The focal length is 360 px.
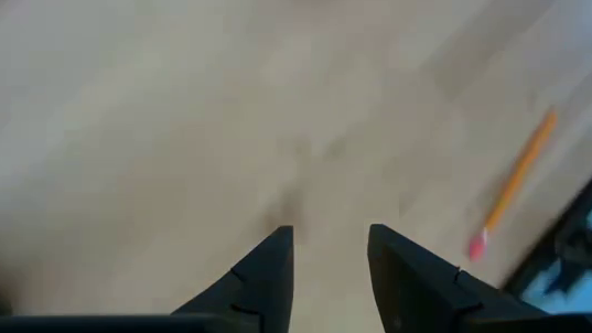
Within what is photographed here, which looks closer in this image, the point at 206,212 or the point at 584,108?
the point at 206,212

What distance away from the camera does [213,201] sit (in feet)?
0.960

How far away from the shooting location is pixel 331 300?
1.051ft

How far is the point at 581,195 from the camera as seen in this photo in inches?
16.06

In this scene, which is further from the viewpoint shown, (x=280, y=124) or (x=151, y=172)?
(x=280, y=124)

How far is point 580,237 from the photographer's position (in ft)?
1.197

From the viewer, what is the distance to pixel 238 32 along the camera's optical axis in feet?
0.985

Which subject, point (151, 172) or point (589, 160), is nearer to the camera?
point (151, 172)

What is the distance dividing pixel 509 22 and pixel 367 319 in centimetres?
33.8

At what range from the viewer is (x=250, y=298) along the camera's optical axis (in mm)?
62

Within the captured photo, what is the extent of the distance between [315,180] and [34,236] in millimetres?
220

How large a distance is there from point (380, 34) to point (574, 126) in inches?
10.24

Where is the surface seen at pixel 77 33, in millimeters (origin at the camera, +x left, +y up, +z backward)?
(162, 98, -267)

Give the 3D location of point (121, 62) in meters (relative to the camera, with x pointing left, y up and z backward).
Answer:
(0.133, 0.079, -0.275)

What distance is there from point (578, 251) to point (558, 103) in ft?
0.535

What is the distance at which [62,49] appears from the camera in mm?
264

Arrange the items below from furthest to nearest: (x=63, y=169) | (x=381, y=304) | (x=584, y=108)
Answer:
(x=584, y=108) > (x=63, y=169) > (x=381, y=304)

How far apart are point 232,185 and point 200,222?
39 millimetres

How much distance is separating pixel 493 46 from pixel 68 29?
1.270 feet

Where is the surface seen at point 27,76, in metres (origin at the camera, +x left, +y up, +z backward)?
(0.193, 0.064, -0.257)

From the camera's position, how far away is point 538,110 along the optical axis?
0.389 meters

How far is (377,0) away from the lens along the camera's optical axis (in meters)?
0.336

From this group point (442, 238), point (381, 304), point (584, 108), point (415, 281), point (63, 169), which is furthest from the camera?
point (584, 108)
